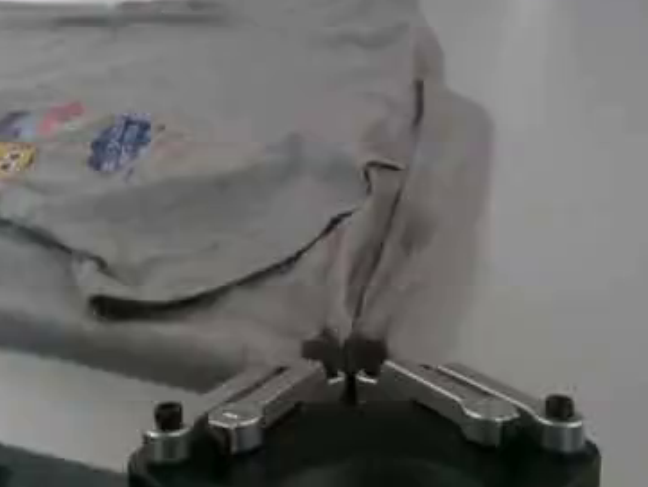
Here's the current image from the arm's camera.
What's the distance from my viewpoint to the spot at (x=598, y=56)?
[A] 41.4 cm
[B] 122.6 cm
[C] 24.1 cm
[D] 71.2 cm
A

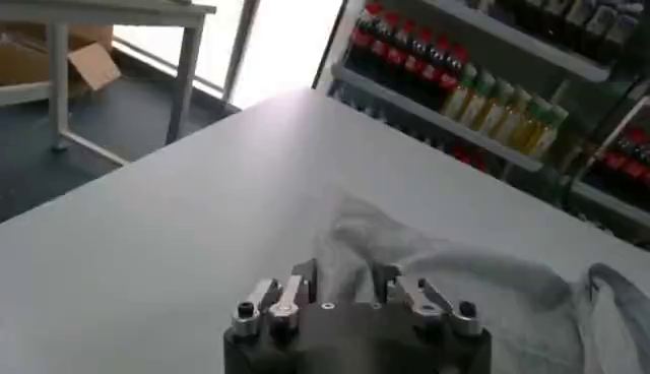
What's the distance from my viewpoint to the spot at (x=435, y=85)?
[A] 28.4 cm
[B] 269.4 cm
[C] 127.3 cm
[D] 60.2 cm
C

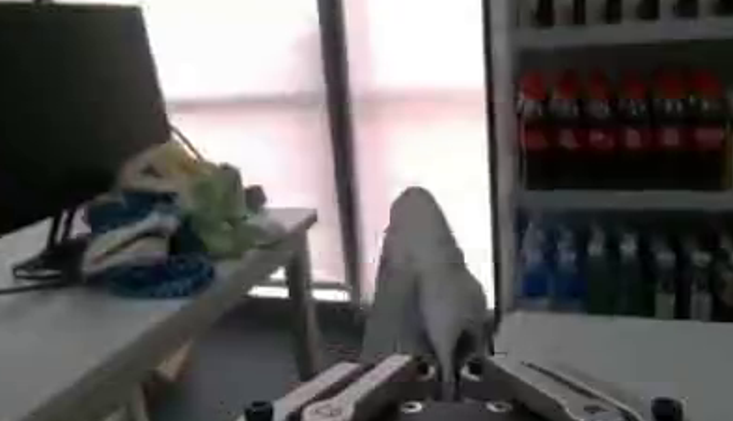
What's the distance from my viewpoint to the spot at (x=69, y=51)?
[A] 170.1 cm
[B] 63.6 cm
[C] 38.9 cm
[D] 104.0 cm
D

